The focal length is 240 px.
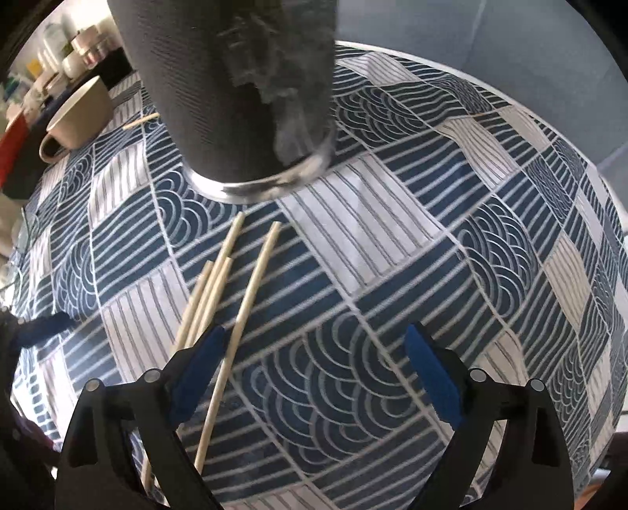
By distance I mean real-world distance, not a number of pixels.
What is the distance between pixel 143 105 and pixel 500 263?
39.8 centimetres

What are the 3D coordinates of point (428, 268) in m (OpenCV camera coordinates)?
(0.066, 0.004, 0.128)

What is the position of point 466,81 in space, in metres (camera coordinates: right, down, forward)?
(0.208, -0.244, 0.207)

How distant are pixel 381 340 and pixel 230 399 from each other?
8.5 cm

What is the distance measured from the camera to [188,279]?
0.419ft

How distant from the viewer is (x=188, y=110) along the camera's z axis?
0.268 ft

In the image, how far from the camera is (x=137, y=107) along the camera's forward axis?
0.197 m

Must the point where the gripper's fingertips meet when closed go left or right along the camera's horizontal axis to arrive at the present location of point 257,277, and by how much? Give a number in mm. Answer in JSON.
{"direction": "left", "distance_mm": 31}

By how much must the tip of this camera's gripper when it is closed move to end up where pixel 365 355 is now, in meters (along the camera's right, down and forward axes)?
(0.025, 0.011, -0.015)

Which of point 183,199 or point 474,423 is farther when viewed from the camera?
point 183,199

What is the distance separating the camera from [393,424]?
0.330ft

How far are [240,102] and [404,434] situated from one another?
0.586ft

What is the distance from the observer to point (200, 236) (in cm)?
13.6

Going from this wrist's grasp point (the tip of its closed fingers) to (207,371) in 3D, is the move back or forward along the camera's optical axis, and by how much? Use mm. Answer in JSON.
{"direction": "back", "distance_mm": 40}

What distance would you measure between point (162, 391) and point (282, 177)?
12.6 centimetres

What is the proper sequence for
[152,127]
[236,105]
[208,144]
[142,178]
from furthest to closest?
1. [152,127]
2. [142,178]
3. [208,144]
4. [236,105]

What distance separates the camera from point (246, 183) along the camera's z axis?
0.136 m

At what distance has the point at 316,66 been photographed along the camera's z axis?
0.272 feet

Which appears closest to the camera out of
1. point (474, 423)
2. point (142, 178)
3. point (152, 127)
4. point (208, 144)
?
point (474, 423)

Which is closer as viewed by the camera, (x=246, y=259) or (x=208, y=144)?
(x=208, y=144)

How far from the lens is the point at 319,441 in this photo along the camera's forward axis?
99mm

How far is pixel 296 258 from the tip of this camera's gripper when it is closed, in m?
0.039

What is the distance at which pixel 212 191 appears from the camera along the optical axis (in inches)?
5.62

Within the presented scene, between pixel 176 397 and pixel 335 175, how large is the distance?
147 millimetres

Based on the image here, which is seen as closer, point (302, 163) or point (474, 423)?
point (474, 423)

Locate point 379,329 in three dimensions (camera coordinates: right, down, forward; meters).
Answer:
(0.034, 0.035, 0.118)

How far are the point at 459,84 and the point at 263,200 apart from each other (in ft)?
0.964
